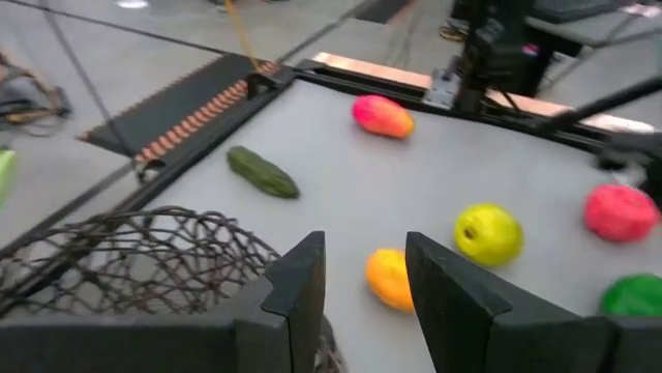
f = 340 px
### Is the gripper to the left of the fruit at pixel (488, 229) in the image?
Yes

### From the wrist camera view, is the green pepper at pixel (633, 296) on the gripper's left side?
No

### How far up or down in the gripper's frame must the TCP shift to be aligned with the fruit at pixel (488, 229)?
Down 10.9 cm

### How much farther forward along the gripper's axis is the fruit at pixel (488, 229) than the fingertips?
23.2 cm

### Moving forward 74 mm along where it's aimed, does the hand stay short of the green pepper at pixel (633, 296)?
Yes

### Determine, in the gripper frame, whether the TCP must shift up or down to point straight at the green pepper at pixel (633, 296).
Down

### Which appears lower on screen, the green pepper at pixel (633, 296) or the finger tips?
The green pepper at pixel (633, 296)

